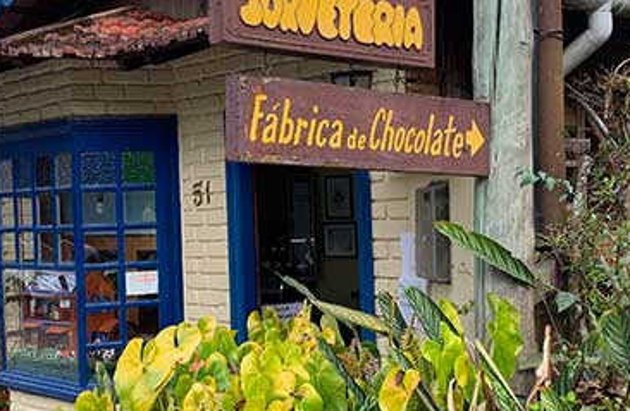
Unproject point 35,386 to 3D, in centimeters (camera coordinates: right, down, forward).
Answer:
(-194, 125, 665)

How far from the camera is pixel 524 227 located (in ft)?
12.0

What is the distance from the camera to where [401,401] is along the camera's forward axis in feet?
9.99

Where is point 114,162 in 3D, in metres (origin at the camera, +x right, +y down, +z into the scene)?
(-1.33, -0.29, 6.32)

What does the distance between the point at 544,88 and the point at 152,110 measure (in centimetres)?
325

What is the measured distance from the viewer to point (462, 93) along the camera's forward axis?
5042 millimetres

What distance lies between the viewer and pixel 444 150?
137 inches

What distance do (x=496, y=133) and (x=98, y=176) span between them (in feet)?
11.4

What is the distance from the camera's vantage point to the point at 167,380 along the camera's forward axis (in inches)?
137

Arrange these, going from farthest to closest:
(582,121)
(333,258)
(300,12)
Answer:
(333,258)
(582,121)
(300,12)

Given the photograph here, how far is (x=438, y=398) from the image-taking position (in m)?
3.23

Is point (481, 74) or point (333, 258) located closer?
point (481, 74)

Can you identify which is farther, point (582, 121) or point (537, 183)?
point (582, 121)

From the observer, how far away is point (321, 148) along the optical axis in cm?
315

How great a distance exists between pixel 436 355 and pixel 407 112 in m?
0.84

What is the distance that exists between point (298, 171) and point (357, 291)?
4.00 ft

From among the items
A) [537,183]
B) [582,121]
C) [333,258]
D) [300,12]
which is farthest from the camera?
[333,258]

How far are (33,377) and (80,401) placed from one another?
11.5ft

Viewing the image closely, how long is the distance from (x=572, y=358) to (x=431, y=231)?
1.50 metres

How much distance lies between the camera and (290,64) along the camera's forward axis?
554 cm

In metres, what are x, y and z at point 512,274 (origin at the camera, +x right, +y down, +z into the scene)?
(0.72, 0.25, 3.56)

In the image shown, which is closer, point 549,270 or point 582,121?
point 549,270

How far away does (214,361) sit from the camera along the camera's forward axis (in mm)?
3610
